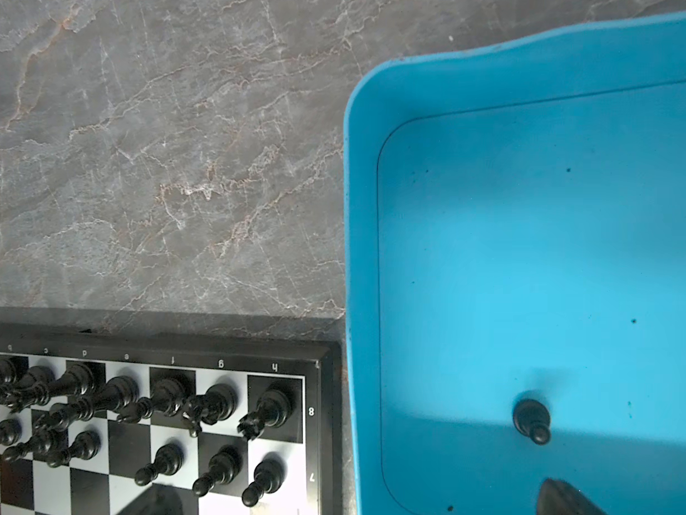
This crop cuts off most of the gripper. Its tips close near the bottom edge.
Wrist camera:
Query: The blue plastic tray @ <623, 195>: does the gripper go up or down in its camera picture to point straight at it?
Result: up
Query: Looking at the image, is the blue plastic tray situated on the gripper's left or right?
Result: right
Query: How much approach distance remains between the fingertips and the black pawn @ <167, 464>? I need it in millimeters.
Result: approximately 80mm
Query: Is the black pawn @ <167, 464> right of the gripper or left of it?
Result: left
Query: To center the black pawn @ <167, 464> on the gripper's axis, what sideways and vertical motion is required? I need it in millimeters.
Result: left 101mm, then down 83mm
